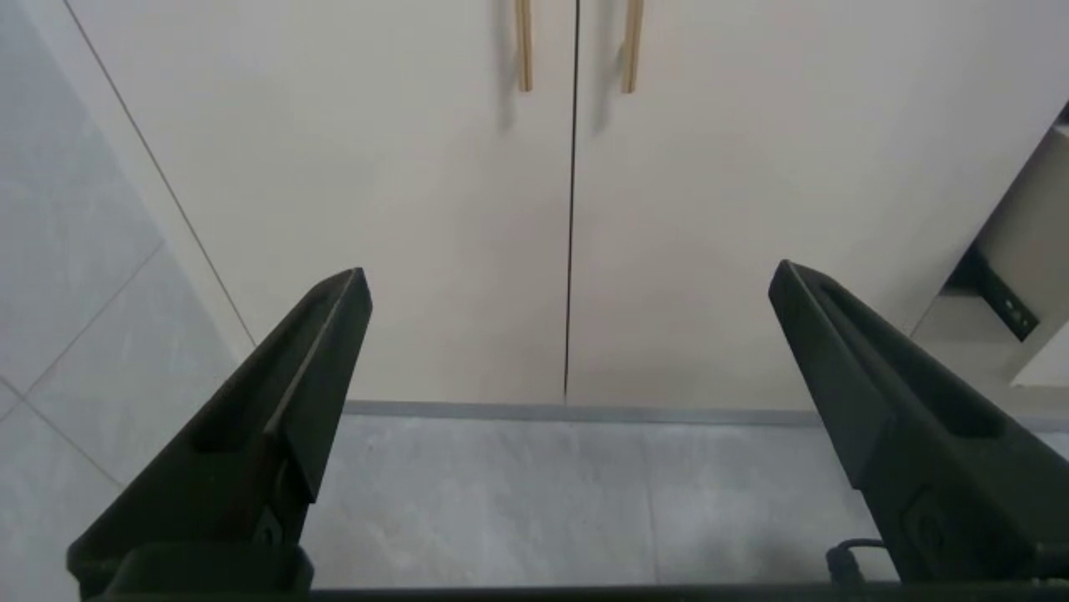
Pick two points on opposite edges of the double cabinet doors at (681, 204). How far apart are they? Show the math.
Real size ≈ 76.5 cm
Endpoints: (181, 204), (994, 204)
Size in pixels = 994 - 181 = 813 px
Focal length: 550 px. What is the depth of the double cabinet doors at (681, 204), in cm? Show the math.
Distance = focal length × real size / size in pixels = 550 × 76.5 / 813 = 51.8 cm
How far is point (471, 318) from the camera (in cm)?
62.3
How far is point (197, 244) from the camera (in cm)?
56.8
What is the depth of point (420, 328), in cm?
63.9
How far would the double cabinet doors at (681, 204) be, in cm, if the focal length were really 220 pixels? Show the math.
Distance = focal length × real size / size in pixels = 220 × 76.5 / 813 = 20.7 cm
